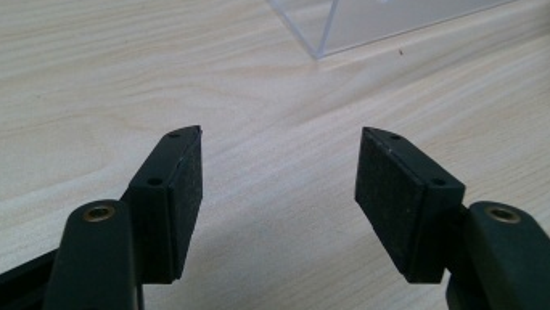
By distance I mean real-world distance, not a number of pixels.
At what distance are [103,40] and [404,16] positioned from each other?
0.161 meters

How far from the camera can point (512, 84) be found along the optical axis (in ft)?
0.643

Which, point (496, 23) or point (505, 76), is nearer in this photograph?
point (505, 76)

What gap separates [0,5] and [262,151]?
0.532 ft

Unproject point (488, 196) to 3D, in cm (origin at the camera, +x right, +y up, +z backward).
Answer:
(9.2, -1.8, -15.4)

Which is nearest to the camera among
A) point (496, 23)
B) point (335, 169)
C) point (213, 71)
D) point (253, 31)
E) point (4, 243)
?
point (4, 243)

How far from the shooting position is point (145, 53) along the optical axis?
0.564 ft

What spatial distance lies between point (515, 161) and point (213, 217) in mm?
141

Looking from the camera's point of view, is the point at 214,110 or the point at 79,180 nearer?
the point at 79,180

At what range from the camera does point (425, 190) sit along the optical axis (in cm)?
7.6

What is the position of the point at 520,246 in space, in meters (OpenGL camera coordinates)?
(0.043, -0.016, -0.063)

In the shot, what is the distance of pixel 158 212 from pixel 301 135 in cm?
9.6

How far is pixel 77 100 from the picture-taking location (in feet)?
0.497

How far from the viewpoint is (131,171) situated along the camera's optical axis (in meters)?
0.137

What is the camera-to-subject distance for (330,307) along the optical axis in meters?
0.120

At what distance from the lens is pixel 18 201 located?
0.406 ft

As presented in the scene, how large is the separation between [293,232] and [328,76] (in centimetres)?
8.7

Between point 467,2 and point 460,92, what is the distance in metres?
0.071

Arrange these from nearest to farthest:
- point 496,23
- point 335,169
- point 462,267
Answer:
point 462,267 < point 335,169 < point 496,23

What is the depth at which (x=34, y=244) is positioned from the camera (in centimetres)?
11.7

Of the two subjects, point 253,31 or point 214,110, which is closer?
point 214,110

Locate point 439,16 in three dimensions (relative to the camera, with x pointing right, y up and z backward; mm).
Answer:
(100, 84, -216)

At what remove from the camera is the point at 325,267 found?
0.418ft
